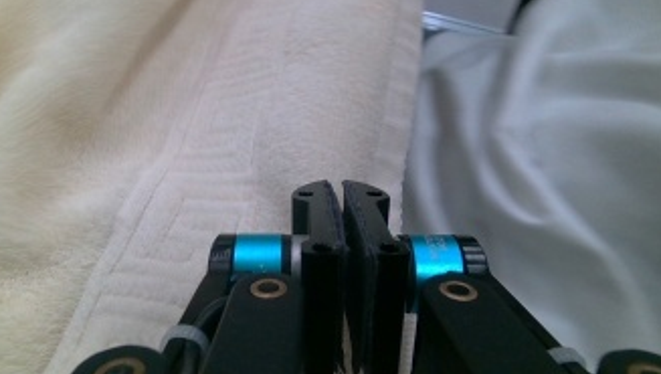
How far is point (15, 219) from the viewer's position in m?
0.13

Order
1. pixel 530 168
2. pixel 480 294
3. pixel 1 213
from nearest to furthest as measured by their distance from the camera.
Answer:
pixel 480 294 → pixel 1 213 → pixel 530 168

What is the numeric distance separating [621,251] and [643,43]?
0.387ft

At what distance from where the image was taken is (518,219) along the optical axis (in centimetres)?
19.0

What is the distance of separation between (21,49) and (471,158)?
20.8cm

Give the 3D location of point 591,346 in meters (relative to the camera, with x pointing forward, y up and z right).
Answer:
(0.169, -0.059, 0.096)

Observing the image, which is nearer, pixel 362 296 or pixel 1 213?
pixel 362 296

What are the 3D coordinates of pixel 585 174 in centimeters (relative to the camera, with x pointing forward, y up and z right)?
(19.2, 0.5, 10.6)

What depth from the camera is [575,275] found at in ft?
0.58

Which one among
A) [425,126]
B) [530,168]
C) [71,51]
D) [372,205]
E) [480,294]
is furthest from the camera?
[425,126]

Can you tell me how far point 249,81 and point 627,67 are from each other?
0.574 ft

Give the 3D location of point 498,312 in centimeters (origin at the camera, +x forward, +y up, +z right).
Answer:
(6.9, -1.9, 2.5)

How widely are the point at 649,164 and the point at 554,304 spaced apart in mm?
65

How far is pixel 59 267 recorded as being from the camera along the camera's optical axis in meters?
0.11

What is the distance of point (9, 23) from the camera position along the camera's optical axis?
0.584ft

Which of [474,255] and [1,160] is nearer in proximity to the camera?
[474,255]

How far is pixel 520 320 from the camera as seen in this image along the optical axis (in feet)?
0.24

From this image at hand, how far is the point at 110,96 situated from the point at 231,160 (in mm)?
60

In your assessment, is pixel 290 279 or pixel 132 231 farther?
pixel 132 231

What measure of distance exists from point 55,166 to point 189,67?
0.07m

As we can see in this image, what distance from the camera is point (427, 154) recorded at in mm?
245

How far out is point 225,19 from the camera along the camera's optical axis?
0.21 metres

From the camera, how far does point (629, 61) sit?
21.8cm
